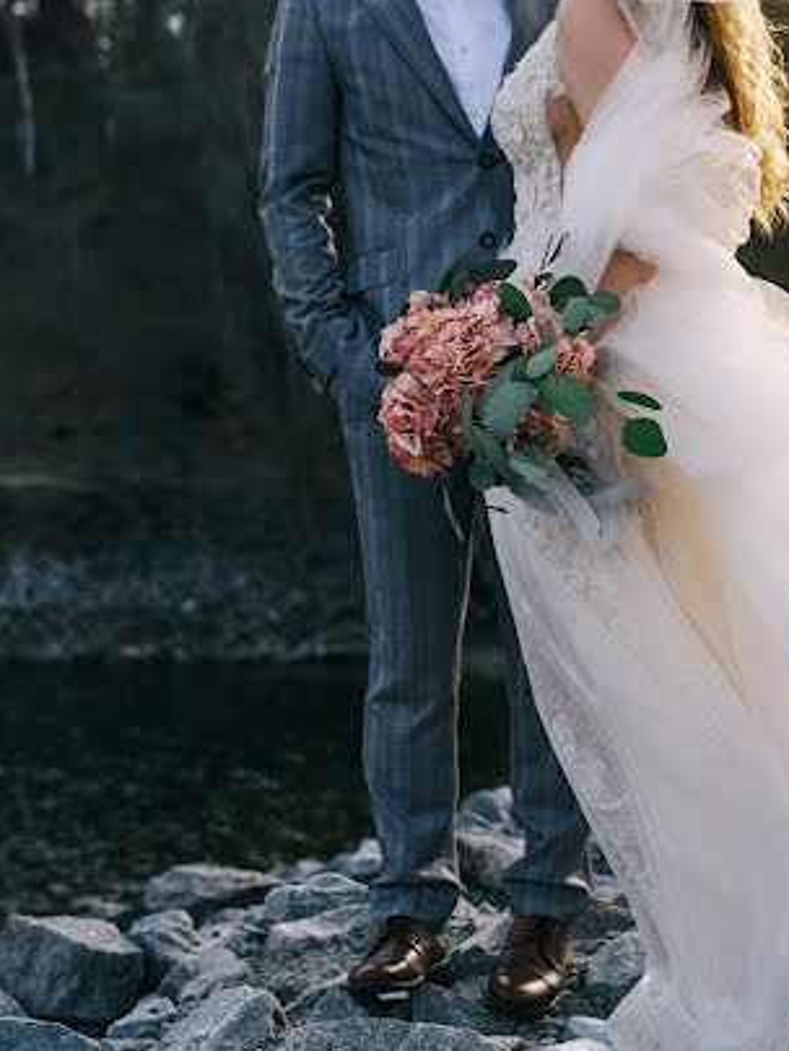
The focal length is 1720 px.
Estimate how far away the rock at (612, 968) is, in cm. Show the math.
Endpoints: (640, 940), (582, 1002)
Actual span: about 18.7 cm
Span in pixels = sqrt((640 - 582)^2 + (1002 - 940)^2) = 85 px
Depth = focal length * actual span / span in pixels = 1720 * 18.7 / 85 = 378.4 cm
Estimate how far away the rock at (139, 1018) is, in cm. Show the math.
Endpoints: (114, 1041), (167, 996)
Actual span: about 18.4 cm
Span in pixels = sqrt((167 - 114)^2 + (1041 - 996)^2) = 70 px
Depth = focal length * actual span / span in pixels = 1720 * 18.4 / 70 = 452.1 cm
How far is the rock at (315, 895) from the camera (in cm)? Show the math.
Endpoints: (262, 908), (369, 887)
Actual span: about 33.9 cm
Span in pixels = sqrt((369 - 262)^2 + (908 - 887)^2) = 109 px
Depth = focal length * actual span / span in pixels = 1720 * 33.9 / 109 = 534.9 cm
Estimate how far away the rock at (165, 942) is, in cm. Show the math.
Endpoints: (133, 921), (161, 981)
Actual span: about 20.4 cm
Span in pixels = sqrt((161 - 133)^2 + (981 - 921)^2) = 66 px
Depth = focal length * actual span / span in pixels = 1720 * 20.4 / 66 = 531.6 cm
